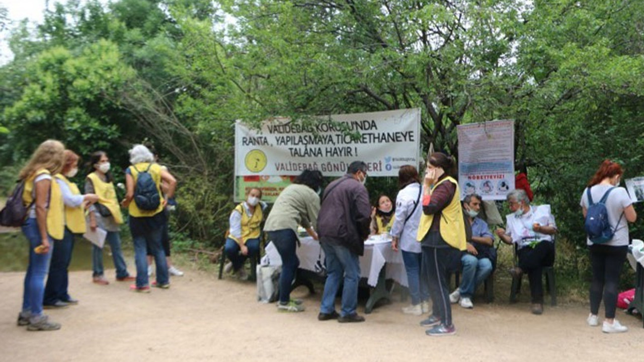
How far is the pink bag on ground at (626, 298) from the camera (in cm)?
674.6
